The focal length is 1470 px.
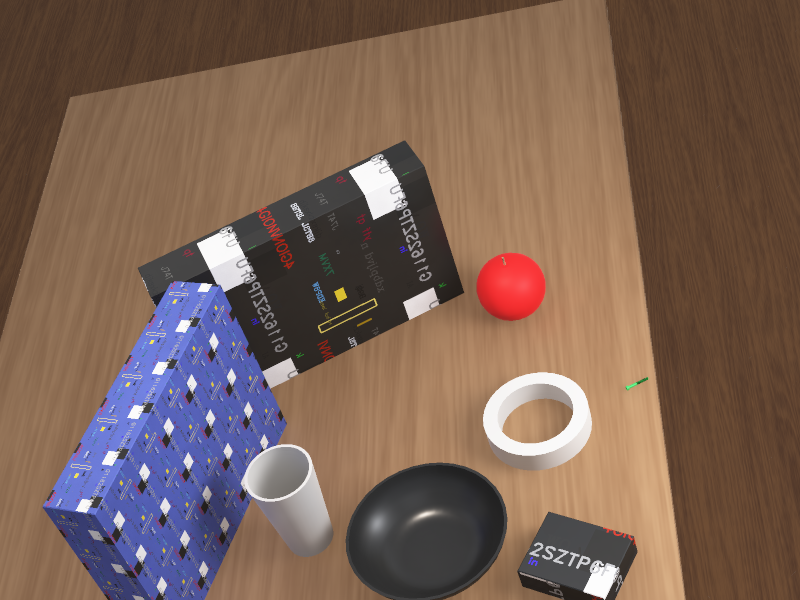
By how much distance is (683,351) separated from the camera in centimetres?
263.4

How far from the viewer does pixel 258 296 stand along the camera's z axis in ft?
4.967

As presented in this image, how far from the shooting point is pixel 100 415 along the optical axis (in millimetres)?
1326

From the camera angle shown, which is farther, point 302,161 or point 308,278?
point 302,161

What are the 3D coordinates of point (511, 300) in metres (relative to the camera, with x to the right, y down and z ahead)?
(0.116, 0.001, 1.534)

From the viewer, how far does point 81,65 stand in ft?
12.443

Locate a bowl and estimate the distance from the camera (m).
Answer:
(426,532), 1.410 m

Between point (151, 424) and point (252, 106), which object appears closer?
point (151, 424)

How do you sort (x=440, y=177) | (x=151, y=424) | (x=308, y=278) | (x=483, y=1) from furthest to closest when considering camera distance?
1. (x=483, y=1)
2. (x=440, y=177)
3. (x=308, y=278)
4. (x=151, y=424)

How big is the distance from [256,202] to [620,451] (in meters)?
0.622

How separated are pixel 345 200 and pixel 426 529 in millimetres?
339

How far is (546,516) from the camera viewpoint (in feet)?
4.463

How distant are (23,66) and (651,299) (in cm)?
193.5

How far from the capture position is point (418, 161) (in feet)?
4.928

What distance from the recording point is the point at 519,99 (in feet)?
6.032

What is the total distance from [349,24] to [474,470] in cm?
237.6

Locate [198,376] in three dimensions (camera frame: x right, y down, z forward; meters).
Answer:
(-0.189, 0.072, 1.384)

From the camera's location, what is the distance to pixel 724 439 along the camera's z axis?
97.61 inches
